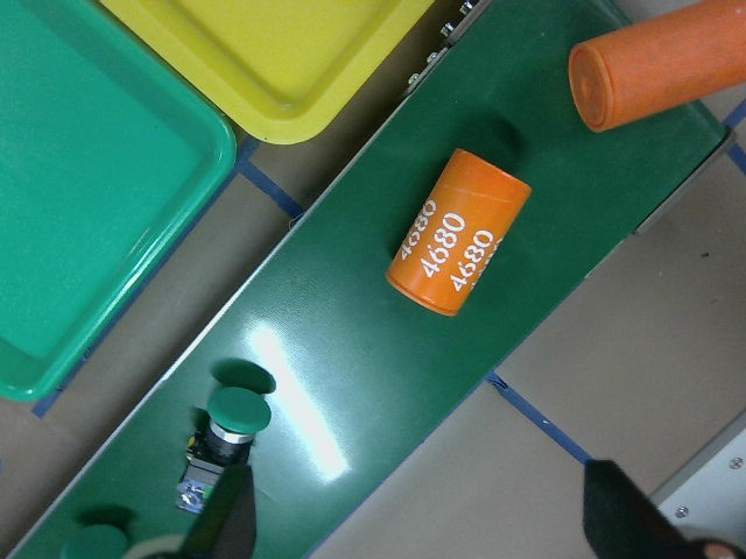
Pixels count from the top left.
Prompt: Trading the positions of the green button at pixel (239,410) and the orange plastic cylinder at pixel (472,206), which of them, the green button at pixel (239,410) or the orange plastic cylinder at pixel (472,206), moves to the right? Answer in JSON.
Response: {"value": "the green button"}

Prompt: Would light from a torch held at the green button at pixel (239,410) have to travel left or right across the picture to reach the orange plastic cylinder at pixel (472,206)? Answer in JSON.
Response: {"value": "right"}

